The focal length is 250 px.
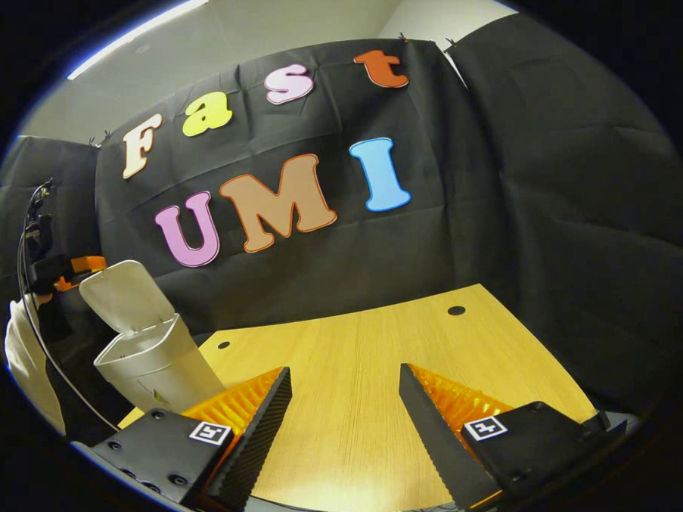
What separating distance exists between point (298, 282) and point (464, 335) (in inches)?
23.46

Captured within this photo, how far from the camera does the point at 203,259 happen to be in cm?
88.9

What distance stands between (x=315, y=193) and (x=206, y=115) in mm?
615

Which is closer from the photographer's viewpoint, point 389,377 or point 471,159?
point 389,377

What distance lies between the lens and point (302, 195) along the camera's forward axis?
81.7 cm

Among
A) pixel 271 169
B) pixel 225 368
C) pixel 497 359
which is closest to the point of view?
pixel 497 359

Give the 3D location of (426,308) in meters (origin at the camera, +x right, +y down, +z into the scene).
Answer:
(0.283, 0.188, 0.772)

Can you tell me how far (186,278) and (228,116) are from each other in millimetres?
773

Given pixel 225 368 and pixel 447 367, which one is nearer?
pixel 447 367

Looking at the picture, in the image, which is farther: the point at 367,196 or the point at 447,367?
the point at 367,196

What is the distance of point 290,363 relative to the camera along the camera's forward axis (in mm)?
635

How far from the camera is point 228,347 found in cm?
81.5

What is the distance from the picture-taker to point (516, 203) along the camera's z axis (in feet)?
2.43

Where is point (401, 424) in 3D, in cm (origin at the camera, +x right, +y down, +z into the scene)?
(10.8, 33.1, 33.4)

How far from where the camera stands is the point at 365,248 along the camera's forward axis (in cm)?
85.4

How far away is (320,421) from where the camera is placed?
1.259 feet

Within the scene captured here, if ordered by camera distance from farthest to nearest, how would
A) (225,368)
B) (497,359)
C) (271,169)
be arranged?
(271,169) > (225,368) > (497,359)

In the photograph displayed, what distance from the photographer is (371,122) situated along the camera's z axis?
0.75m

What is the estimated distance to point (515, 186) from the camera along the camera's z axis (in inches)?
28.28

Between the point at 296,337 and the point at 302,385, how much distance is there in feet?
0.90

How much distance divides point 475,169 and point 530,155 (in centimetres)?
22.9

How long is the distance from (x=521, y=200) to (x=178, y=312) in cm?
153.7

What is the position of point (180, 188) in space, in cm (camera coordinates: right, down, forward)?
(-63.4, -32.6, 81.4)
